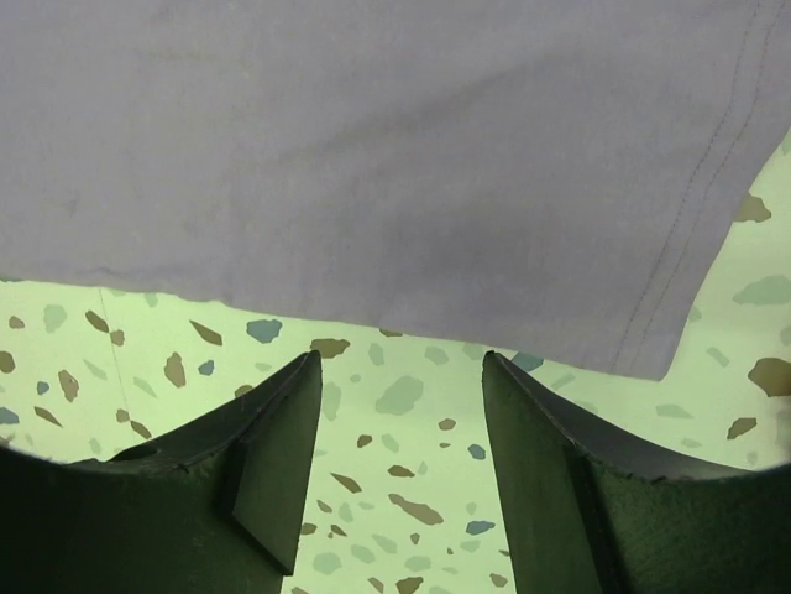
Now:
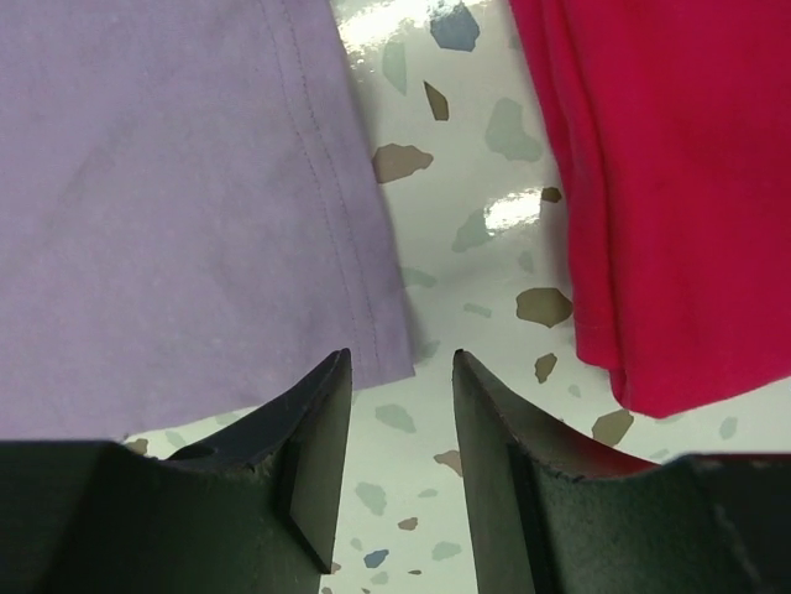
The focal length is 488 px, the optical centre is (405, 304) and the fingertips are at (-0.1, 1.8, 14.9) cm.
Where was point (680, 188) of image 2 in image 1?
out of view
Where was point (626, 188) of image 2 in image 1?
out of view
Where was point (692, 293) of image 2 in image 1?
out of view
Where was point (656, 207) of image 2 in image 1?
out of view
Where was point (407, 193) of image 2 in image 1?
[733, 235]
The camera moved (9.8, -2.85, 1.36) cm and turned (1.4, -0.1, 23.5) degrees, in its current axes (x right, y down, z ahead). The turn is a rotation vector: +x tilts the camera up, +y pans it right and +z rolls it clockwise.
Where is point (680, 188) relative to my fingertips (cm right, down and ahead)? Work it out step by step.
In image 1: out of view, so can't triangulate
Depth by eye ≈ 13.3 cm
Right of the camera = (x − centre x) × depth / focal length = (680 − 405) × 13.3 / 488 = 7.5 cm
Down from the camera = (y − centre y) × depth / focal length = (188 − 304) × 13.3 / 488 = -3.2 cm
Offset = (right, down, depth) − fingertips = (7.5, -3.2, 13.3) − (-0.1, 1.8, 14.9) = (7.6, -5.0, -1.6) cm
Between the fingers? no
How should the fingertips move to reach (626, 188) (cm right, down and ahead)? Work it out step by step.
In image 1: out of view, so can't triangulate
Depth by eye ≈ 13.1 cm
Right of the camera = (x − centre x) × depth / focal length = (626 − 405) × 13.1 / 488 = 5.9 cm
Down from the camera = (y − centre y) × depth / focal length = (188 − 304) × 13.1 / 488 = -3.1 cm
Offset = (right, down, depth) − fingertips = (5.9, -3.1, 13.1) − (-0.1, 1.8, 14.9) = (6.0, -4.9, -1.8) cm
Between the fingers? no
